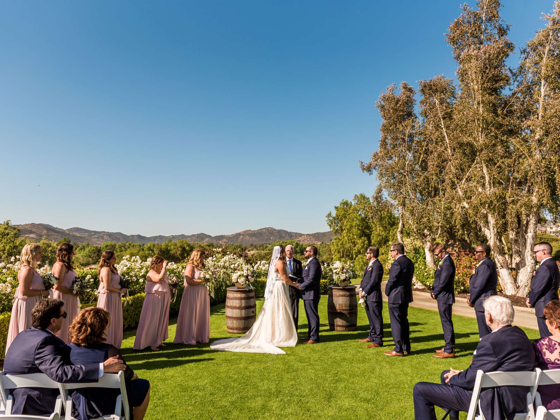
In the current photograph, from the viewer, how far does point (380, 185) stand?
21597 mm

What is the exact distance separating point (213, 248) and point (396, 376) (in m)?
19.8

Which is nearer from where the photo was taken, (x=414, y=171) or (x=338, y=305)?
(x=338, y=305)

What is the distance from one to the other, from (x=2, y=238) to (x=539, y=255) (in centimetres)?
7905

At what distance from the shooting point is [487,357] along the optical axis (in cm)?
306

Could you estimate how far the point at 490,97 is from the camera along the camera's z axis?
49.3 feet

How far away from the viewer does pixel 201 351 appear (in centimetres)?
748

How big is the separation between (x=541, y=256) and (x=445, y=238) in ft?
50.3

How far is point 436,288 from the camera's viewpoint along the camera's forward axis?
6931mm

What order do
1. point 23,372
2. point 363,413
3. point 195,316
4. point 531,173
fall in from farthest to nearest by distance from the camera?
point 531,173 → point 195,316 → point 363,413 → point 23,372

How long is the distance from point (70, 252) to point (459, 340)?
8132 millimetres

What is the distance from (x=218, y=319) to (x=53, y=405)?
27.0ft

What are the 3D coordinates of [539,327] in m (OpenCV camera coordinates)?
(4.25, 1.92, 5.83)

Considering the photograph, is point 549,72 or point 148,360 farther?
point 549,72

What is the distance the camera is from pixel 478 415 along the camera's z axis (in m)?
3.26

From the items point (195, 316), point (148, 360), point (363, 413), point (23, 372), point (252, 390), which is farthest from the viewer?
point (195, 316)

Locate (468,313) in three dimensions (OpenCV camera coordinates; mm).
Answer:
(5988, 3275, 11386)

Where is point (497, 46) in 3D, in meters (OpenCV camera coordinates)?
(9.37, -7.03, 15.37)

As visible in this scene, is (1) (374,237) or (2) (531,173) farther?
(1) (374,237)

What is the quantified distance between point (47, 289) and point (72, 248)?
2.51ft

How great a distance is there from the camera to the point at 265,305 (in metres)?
8.15

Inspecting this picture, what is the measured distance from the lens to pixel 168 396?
5.11 m

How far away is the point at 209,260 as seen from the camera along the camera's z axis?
11.5 meters
